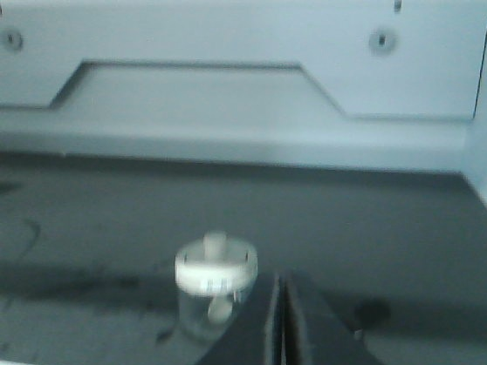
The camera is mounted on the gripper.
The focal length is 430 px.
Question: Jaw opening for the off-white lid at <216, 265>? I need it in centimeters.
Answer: Approximately 7.8cm.

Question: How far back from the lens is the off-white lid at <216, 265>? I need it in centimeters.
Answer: Estimated at 40.7cm.

